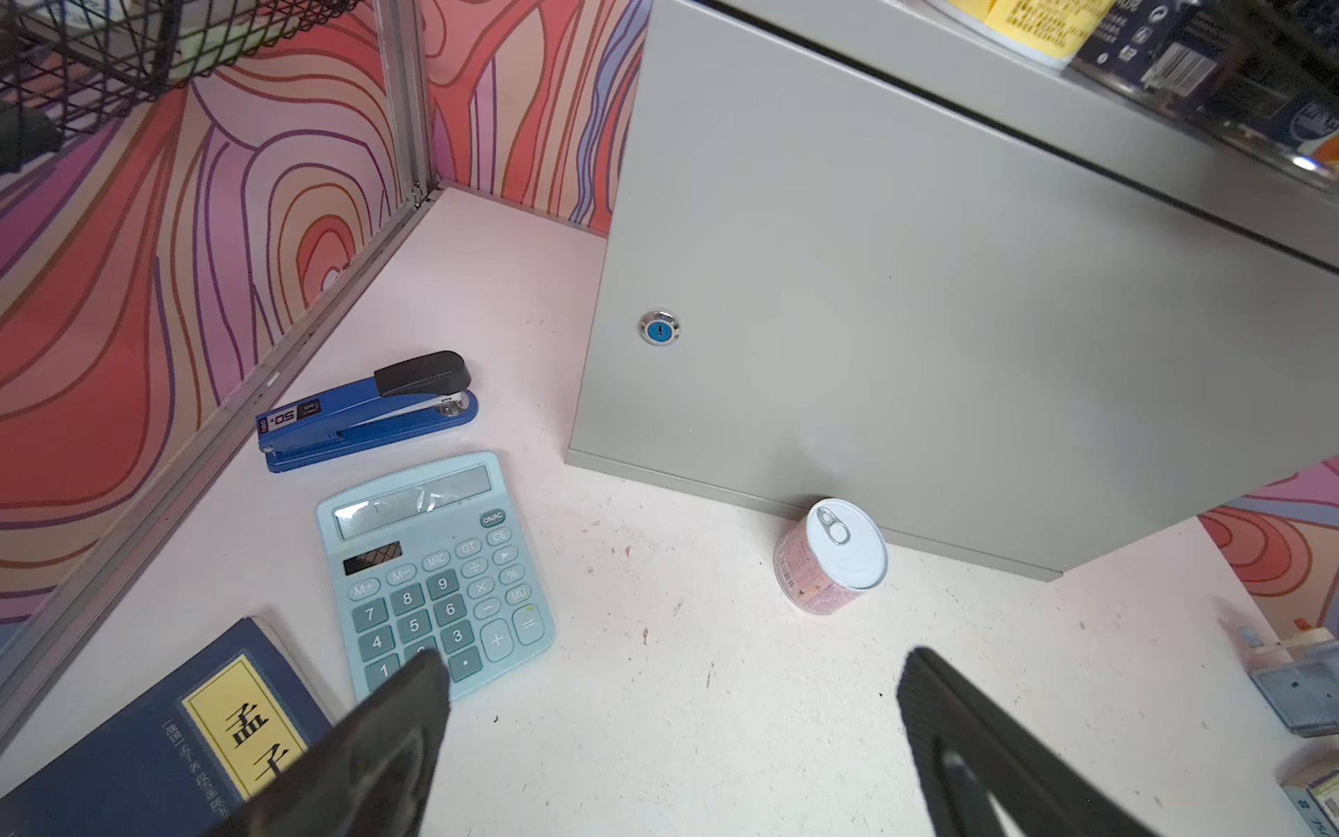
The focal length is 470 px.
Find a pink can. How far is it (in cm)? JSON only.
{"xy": [830, 559], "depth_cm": 37.5}
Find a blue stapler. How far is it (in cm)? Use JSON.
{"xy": [415, 396], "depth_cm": 37.2}
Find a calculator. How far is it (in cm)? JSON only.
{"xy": [429, 559], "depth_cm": 32.3}
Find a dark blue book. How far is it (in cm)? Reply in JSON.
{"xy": [211, 734], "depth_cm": 25.2}
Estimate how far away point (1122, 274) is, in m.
0.248
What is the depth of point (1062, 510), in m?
0.411
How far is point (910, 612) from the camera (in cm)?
43.8
